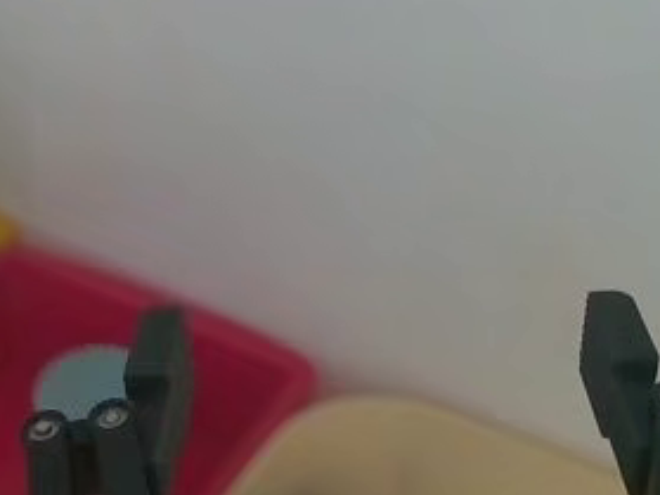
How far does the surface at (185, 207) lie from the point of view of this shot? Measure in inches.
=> 17.1 in
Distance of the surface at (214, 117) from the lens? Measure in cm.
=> 40.8 cm
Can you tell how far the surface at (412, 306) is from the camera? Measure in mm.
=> 412 mm
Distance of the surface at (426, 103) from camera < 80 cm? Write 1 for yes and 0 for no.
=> 1
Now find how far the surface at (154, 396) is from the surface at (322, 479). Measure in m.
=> 0.259 m
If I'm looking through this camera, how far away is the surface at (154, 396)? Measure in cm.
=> 15.8 cm
